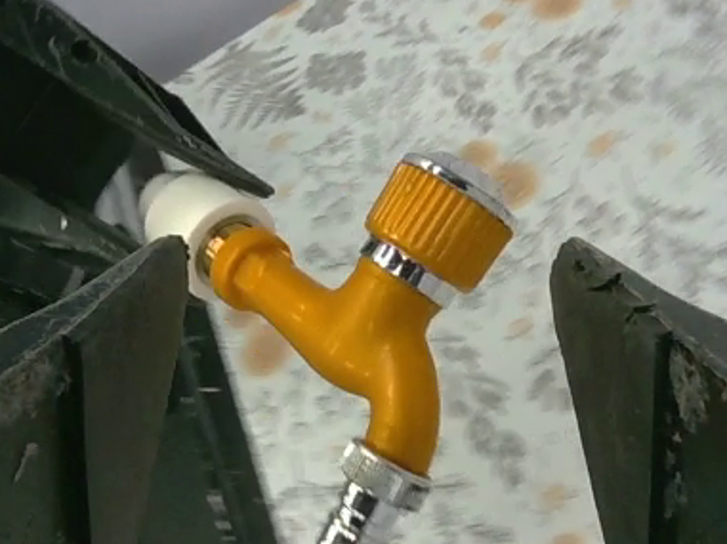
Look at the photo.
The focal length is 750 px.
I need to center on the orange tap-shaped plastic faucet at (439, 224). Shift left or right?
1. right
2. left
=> 1.
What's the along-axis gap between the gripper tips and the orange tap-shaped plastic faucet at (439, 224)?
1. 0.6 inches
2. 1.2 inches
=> 2.
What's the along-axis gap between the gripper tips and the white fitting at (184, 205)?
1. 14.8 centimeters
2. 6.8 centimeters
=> 2.
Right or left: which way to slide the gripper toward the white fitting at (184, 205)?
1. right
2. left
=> 2.
